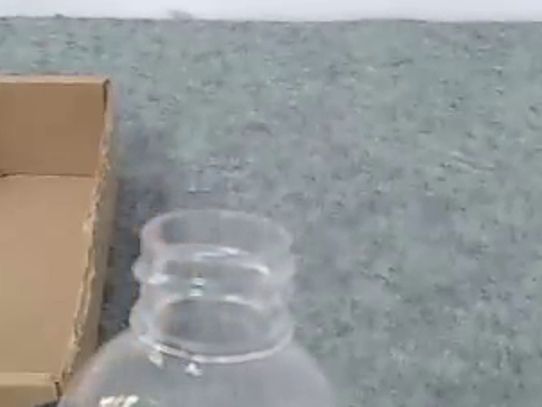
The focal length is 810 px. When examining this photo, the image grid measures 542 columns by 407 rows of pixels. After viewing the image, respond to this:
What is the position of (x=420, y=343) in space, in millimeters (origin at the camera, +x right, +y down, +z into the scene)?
(58, 54, 316)

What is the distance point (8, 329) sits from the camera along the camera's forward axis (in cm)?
31.1

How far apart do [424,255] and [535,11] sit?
0.209 metres

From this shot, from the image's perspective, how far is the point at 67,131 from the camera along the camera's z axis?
1.189 ft

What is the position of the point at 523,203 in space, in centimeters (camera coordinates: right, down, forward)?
(11.3, 0.1, 37.5)

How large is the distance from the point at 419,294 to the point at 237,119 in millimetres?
135

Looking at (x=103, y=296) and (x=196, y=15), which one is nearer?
(x=103, y=296)

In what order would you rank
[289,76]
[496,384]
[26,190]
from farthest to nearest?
[289,76] → [26,190] → [496,384]

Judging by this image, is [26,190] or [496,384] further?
[26,190]

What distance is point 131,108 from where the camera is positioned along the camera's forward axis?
417mm

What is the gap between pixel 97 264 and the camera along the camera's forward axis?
1.011 feet

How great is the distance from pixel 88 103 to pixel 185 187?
0.058 meters

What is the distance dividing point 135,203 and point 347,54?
0.519ft

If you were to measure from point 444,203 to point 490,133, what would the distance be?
0.058 metres

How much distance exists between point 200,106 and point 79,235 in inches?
4.14

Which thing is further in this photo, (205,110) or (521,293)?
(205,110)

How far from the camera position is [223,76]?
0.438 m

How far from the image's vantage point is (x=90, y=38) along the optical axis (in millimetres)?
461

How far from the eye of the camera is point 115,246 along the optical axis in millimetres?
347

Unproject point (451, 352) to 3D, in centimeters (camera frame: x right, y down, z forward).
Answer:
(6.9, 5.7, 31.4)

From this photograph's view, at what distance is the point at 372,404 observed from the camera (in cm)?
29.6

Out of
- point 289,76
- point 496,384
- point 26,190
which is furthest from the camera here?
point 289,76

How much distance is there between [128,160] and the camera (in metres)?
0.387
